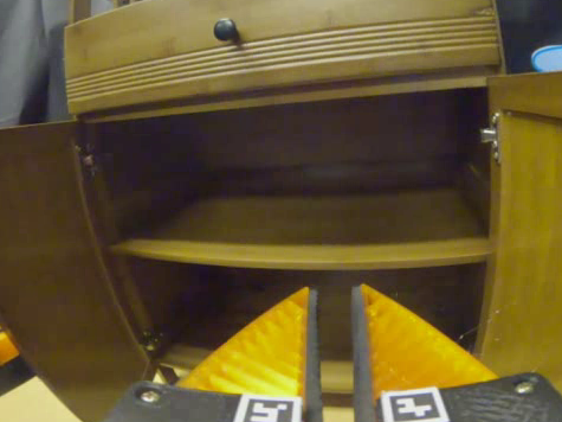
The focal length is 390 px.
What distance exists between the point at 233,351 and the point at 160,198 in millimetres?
630

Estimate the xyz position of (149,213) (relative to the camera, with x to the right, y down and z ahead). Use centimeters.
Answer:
(-23.8, 1.4, 66.6)

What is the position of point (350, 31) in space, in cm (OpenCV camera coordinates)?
(6.6, -19.6, 32.6)

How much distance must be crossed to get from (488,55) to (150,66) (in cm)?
37.6

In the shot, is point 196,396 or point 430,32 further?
point 430,32

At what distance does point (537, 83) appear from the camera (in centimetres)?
22.1

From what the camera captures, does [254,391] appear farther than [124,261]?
No

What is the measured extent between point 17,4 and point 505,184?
124.5 cm

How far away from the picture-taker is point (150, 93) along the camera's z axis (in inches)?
16.37

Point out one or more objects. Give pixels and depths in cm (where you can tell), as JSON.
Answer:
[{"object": "inner shelf", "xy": [310, 249]}, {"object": "dark knob", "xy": [226, 32], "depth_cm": 34.6}, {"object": "wooden shoe cabinet", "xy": [285, 34], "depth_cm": 34.7}]

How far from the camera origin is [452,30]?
296 millimetres

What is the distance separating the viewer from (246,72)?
1.220 feet

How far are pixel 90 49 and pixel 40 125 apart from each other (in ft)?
0.441

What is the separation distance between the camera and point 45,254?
0.440 meters

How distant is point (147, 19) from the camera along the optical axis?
390 millimetres

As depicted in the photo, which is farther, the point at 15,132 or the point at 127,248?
the point at 127,248

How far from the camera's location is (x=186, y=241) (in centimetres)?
58.9

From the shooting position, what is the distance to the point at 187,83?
397 millimetres
